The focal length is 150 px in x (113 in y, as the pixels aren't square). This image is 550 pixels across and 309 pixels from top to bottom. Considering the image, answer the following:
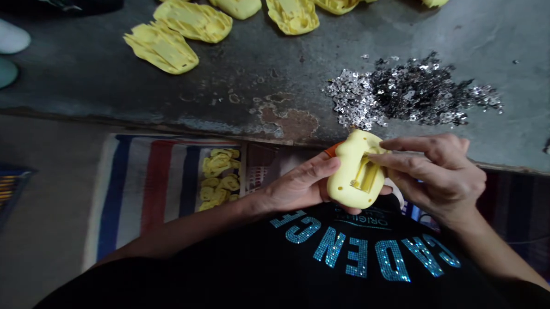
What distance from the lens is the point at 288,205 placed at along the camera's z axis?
18.5 cm

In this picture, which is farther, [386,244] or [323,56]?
[323,56]

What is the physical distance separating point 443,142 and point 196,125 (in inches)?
12.88

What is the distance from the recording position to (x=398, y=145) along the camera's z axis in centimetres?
11.3

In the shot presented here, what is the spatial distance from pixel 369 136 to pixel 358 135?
1.4 centimetres

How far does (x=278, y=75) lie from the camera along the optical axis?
264 mm

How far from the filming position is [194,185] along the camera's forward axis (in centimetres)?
105.8

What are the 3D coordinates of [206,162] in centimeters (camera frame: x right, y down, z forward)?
(-37.0, 6.1, 106.9)

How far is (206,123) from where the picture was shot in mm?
290

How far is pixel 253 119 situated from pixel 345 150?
173 mm

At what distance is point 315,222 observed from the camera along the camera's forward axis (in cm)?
14.8

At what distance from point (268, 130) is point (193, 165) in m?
0.910

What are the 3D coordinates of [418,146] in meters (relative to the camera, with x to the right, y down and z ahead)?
(0.123, -0.010, 0.099)

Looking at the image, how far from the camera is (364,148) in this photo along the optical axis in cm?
14.1

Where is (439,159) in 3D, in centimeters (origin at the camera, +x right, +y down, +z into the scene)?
(13.8, 0.5, 9.0)

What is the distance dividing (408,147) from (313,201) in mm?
139

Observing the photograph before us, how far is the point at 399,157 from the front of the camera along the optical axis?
107 mm

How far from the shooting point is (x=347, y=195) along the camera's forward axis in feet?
0.406

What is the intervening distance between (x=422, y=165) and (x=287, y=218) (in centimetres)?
15.1
